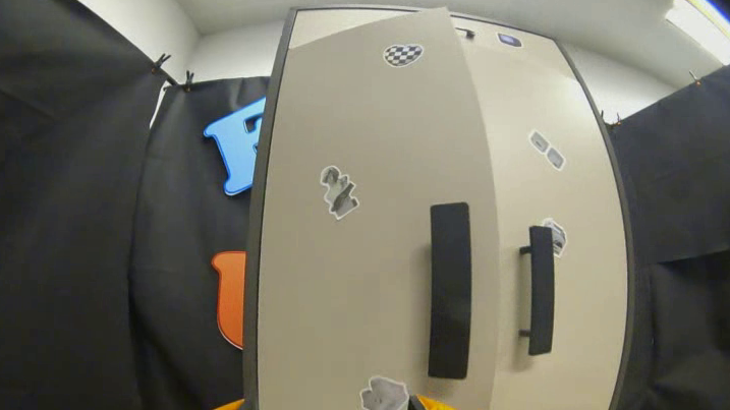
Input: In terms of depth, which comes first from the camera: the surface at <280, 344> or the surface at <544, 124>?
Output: The surface at <280, 344>
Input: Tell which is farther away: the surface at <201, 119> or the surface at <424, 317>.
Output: The surface at <201, 119>
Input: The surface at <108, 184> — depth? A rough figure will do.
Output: 626 mm
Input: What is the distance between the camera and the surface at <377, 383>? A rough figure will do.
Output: 258 mm
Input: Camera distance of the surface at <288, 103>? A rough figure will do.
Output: 394 mm
